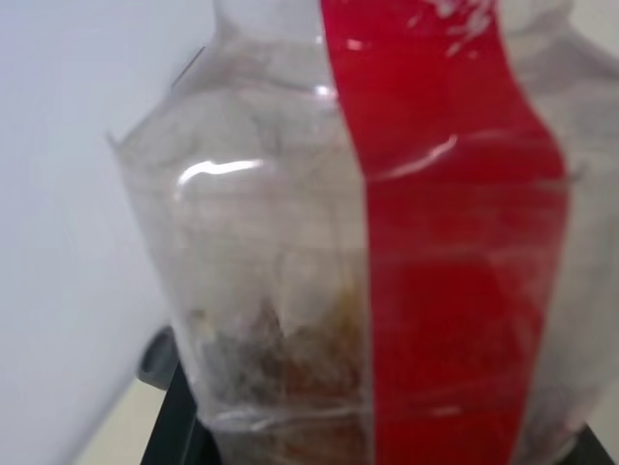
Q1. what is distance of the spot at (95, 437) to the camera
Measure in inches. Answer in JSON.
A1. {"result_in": 19.2}

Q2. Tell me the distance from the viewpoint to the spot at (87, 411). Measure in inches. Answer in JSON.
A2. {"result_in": 19.1}

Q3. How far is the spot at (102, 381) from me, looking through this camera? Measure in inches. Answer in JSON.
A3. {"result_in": 19.2}

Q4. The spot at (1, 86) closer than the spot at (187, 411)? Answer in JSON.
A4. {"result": false}

